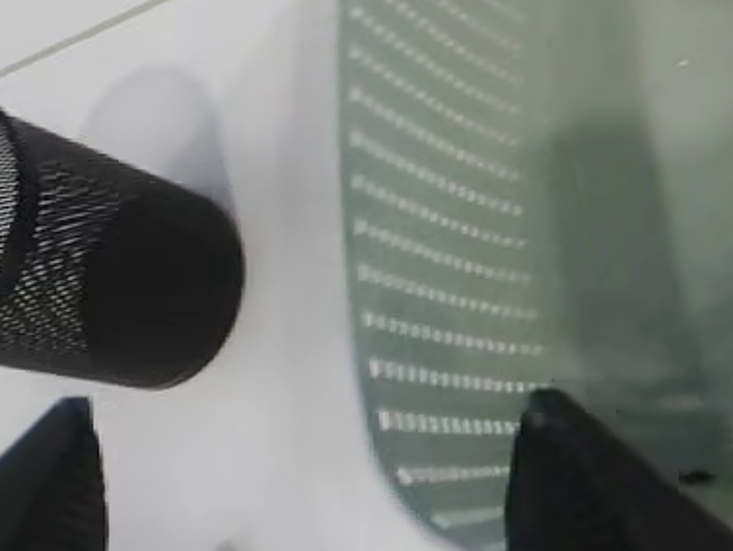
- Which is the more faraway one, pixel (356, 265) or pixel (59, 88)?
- pixel (59, 88)
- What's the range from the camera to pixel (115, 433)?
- 365 mm
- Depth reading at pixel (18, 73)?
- 457 mm
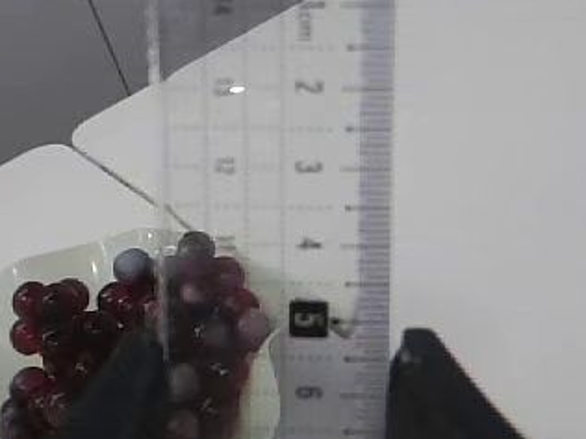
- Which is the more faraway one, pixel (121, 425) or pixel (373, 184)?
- pixel (373, 184)
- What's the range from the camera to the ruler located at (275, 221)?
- 117 mm
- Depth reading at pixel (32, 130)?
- 1135 mm
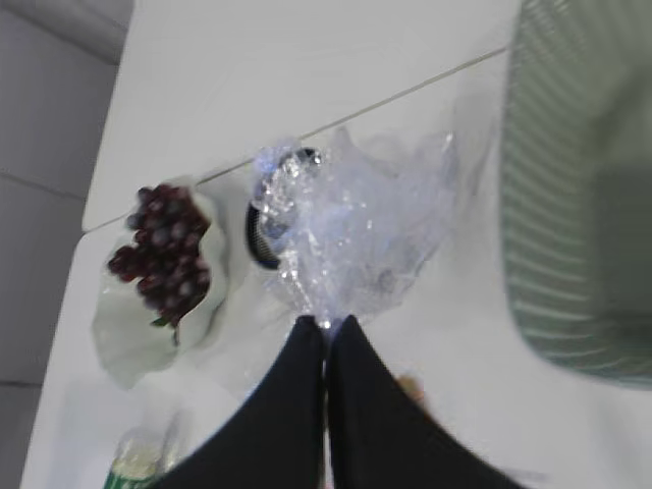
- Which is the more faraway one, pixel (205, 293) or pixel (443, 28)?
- pixel (205, 293)
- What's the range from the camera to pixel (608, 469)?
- 253 mm
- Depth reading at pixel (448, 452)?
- 67 mm
